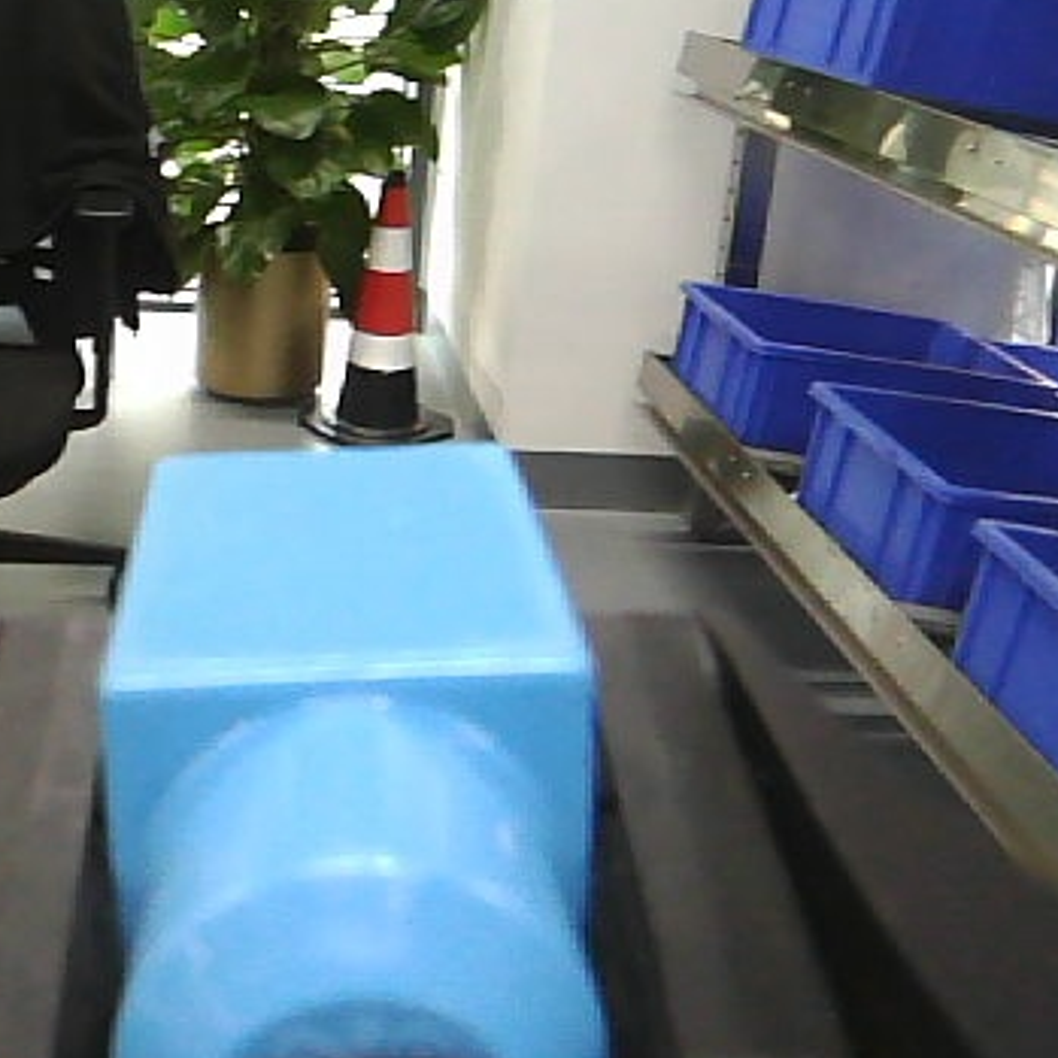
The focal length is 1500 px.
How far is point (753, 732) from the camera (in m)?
0.09
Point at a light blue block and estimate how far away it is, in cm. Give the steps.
Position in the image: (331, 598)
Endpoints: (106, 783), (591, 767)
Size in the image = sqrt((591 - 106)^2 + (783 - 767)^2) = 485 px
Actual size: about 2.8 cm
Distance from the camera = focal length * actual size / size in the image = 1500 * 2.8 / 485 = 8.7 cm
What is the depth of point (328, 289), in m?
3.19
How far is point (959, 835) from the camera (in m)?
0.08
